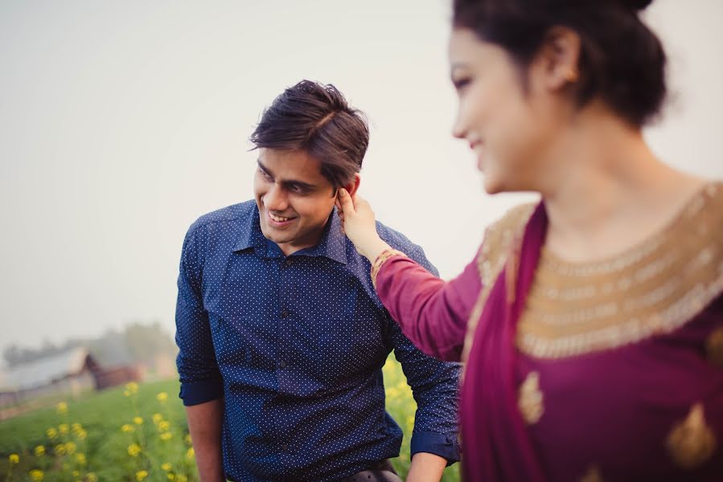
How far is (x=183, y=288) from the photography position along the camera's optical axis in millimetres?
2258

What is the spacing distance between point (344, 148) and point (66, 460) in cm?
267

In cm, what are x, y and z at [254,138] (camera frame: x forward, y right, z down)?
(202, -38, -36)

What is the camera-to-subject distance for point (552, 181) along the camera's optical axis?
1050 millimetres

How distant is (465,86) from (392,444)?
1594 millimetres

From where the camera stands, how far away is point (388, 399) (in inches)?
142

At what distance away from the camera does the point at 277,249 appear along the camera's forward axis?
2.15 meters

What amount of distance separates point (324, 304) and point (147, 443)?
1946mm

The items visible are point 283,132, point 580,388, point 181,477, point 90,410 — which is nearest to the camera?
point 580,388

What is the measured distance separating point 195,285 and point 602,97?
67.3 inches

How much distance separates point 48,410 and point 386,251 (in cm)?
377

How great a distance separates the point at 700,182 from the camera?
0.96 metres

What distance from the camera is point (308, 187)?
1.99 metres

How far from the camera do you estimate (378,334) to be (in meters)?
2.13

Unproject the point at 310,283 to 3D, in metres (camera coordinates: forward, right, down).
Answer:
(2.13, -0.19, 0.16)

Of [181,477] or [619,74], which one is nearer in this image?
[619,74]

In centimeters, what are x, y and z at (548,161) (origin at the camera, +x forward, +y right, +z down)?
(104, 34, -14)

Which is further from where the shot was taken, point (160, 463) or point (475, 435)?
point (160, 463)

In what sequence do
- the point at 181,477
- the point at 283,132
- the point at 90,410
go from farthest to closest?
the point at 90,410
the point at 181,477
the point at 283,132

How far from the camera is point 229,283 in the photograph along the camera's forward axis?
2.15m

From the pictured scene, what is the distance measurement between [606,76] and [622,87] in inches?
1.4

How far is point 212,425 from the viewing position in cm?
238

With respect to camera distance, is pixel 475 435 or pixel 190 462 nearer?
pixel 475 435
